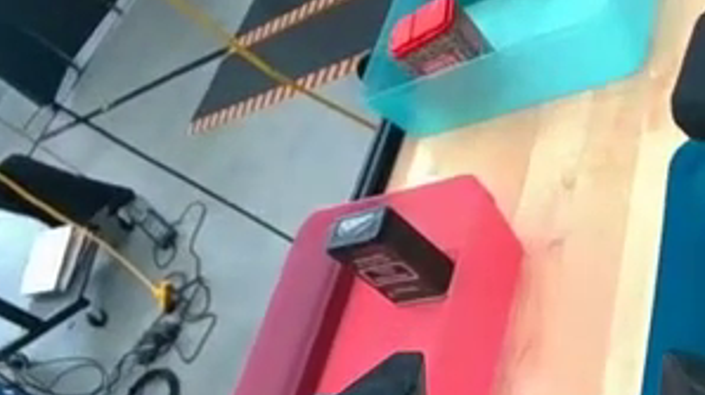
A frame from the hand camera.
(1) What's the minimum gripper opening that fits around the red-lidded paprika tin at pixel x=436, y=36?
Solution: 7.0 centimeters.
(2) Which of these is closer to the viewer: the black box at pixel x=377, y=242 or the red-lidded paprika tin at pixel x=436, y=36?
Solution: The black box.
